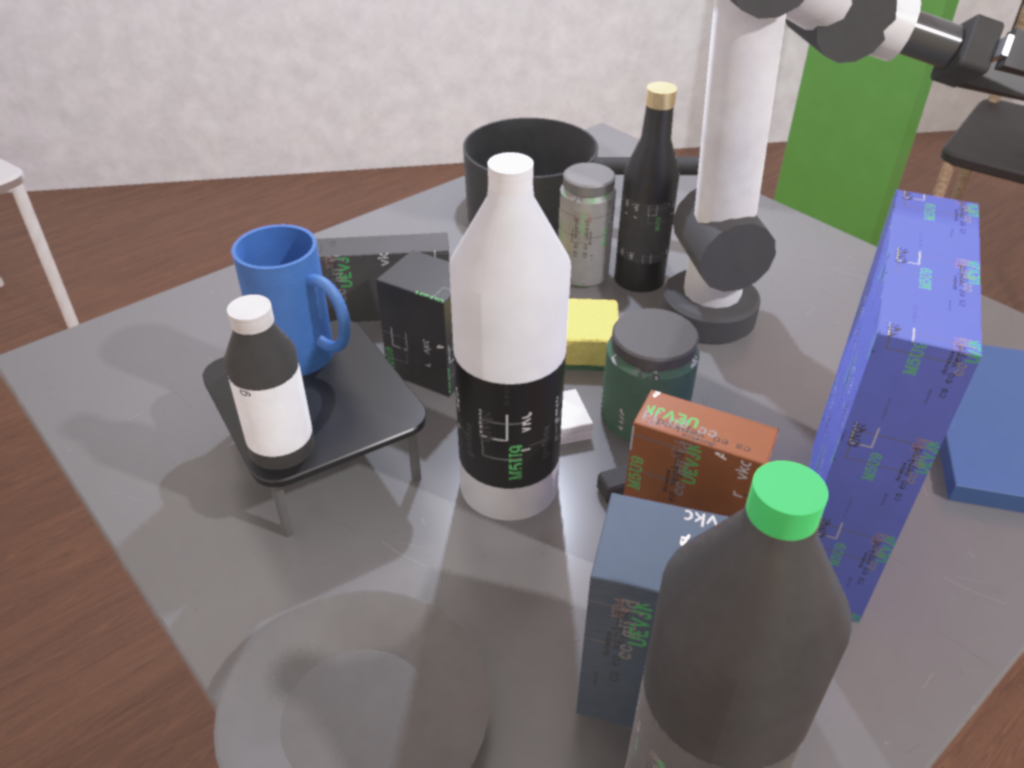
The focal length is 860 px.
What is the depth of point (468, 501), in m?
0.756
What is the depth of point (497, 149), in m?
1.160
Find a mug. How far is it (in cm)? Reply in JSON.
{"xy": [293, 290], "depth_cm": 71.1}
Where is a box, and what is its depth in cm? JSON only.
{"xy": [898, 383], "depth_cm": 52.7}
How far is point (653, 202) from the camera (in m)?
0.930
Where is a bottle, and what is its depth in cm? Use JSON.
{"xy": [267, 386], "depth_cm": 62.6}
